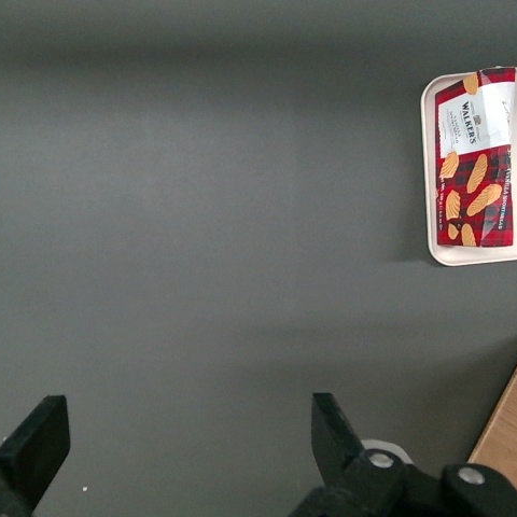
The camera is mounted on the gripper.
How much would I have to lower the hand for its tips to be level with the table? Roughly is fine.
46 cm
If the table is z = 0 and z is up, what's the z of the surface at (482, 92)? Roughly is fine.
9 cm
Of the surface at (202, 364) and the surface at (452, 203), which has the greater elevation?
the surface at (452, 203)
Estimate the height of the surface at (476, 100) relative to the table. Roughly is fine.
8 cm
